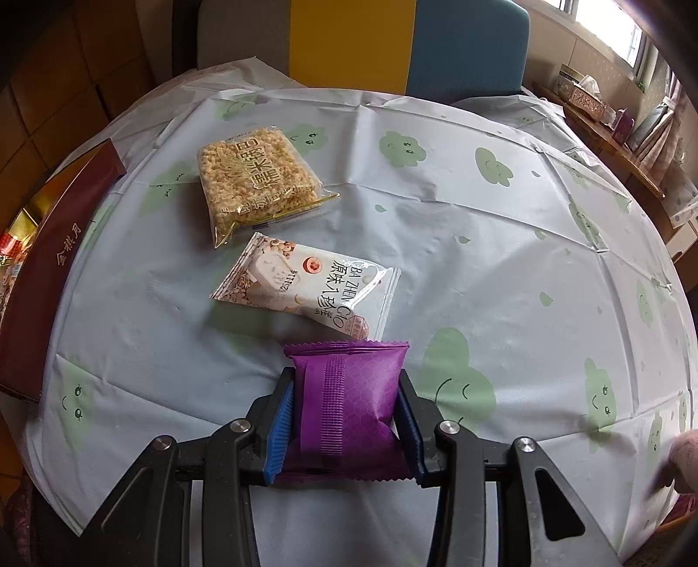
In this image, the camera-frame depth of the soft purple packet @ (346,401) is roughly 0.089 m.
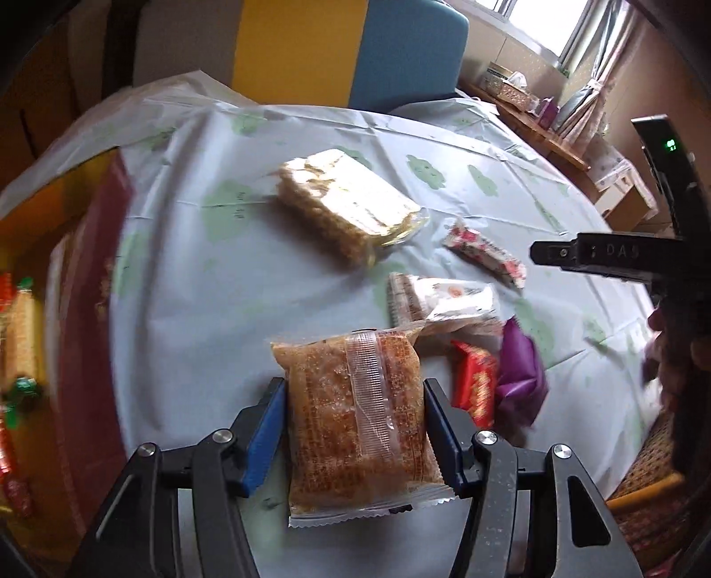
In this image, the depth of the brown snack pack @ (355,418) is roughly 0.096 m.
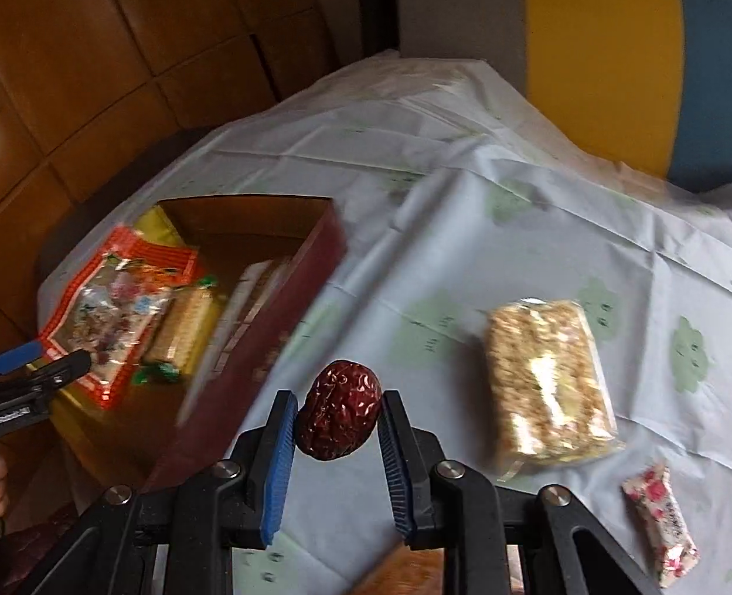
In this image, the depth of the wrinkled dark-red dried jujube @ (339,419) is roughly 0.102 m.
